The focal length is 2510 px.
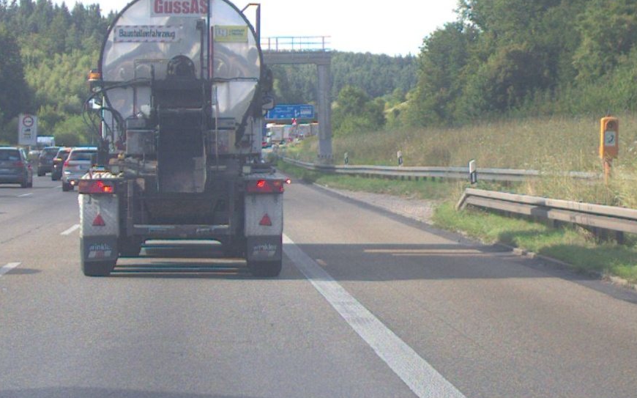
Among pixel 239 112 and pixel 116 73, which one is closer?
pixel 239 112

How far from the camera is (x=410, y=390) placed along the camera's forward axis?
15950mm

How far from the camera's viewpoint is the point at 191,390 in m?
15.9

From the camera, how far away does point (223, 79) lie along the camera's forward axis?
30.0 m

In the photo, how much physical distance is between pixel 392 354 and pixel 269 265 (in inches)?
446

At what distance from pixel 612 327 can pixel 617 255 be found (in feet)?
36.4

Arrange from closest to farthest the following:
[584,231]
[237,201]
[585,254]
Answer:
[237,201] → [585,254] → [584,231]

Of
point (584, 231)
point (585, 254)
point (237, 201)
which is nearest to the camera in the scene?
point (237, 201)

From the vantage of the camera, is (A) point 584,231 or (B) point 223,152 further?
(A) point 584,231

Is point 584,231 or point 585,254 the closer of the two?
point 585,254

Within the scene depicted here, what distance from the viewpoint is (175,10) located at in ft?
98.1

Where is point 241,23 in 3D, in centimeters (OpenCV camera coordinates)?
(-93, -209, 3012)

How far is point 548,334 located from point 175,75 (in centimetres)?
1019

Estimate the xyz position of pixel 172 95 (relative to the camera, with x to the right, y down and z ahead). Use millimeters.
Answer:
(-1747, -1227, 30038)

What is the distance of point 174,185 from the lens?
96.8 feet

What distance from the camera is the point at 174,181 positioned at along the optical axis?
29464 millimetres

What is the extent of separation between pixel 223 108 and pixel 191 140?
0.56 meters

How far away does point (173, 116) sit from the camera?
98.6ft

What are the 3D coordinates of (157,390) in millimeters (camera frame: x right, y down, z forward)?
(-1012, 1195, 15753)

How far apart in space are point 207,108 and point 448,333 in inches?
379

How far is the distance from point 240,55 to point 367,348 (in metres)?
11.3

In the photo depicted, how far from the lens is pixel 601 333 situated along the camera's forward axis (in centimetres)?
2086

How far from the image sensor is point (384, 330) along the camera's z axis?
21013 mm
